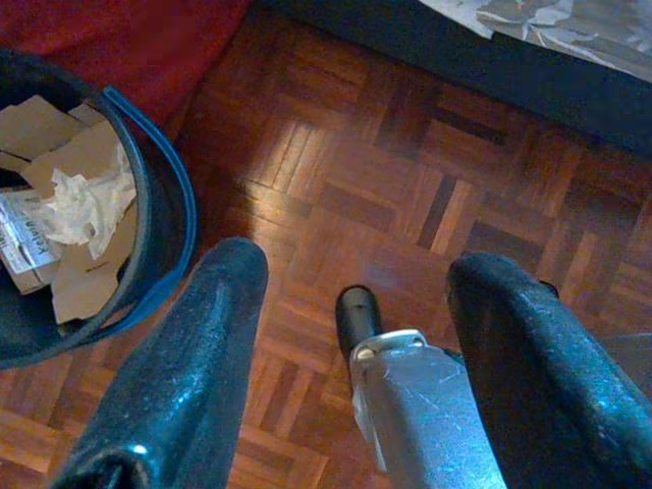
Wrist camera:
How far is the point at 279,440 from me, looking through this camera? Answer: Close to 66.3 centimeters.
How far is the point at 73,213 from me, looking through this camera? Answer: Close to 51.3 centimeters.
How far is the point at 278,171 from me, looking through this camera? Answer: Close to 64.8 centimeters.
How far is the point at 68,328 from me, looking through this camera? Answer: Close to 46.7 centimeters.
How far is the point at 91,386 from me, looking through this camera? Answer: Close to 65.6 centimeters.
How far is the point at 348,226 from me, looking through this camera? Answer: Close to 65.0 centimeters.
